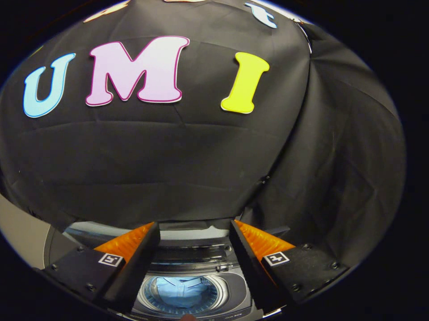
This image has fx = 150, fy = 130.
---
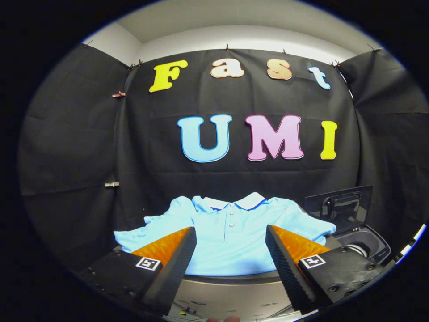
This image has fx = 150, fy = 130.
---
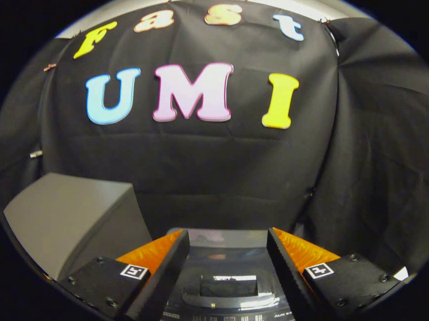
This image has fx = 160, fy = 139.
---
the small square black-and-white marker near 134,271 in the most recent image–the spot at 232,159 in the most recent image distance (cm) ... 73
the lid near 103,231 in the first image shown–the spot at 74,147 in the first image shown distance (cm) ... 87
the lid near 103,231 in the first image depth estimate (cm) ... 78
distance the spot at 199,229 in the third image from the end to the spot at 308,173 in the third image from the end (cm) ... 91
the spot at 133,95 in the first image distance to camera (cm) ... 39
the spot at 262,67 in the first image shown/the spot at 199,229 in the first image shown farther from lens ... spot at 199,229 in the first image shown
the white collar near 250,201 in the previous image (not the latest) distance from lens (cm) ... 34
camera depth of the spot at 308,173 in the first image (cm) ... 60
